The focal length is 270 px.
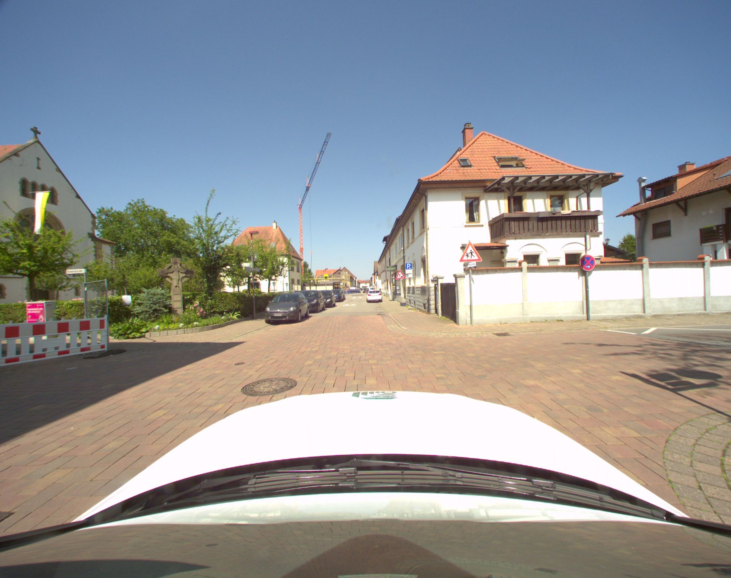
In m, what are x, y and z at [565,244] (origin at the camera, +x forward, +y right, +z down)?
(12.81, 9.12, -1.98)

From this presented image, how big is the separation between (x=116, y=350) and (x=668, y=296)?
61.1 feet

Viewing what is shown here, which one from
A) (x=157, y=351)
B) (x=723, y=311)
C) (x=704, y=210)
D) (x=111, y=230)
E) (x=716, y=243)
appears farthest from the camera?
(x=111, y=230)

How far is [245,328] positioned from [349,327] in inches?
186

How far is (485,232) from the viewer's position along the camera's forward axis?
1429 cm

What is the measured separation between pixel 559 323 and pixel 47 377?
1369 centimetres

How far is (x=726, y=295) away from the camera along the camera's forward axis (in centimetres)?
1025

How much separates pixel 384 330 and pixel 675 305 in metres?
10.9

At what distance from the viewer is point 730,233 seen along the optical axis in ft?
54.0

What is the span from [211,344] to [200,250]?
5.44 meters

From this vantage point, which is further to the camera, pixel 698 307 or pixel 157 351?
pixel 698 307

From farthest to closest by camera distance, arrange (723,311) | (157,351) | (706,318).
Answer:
1. (723,311)
2. (706,318)
3. (157,351)

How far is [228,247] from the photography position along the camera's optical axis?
12541 millimetres

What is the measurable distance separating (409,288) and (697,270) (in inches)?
560

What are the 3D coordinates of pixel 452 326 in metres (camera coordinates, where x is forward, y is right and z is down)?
(9.73, 2.91, 1.39)

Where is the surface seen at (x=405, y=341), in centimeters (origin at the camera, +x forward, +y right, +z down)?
(759, 96, 149)

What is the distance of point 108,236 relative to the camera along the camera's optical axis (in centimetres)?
4859

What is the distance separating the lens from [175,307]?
12055 millimetres

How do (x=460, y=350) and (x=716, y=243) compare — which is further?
(x=716, y=243)

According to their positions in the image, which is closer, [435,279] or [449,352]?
[449,352]

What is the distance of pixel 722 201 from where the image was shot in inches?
693

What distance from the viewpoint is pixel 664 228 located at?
21.2m

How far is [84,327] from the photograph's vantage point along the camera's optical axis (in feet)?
24.0
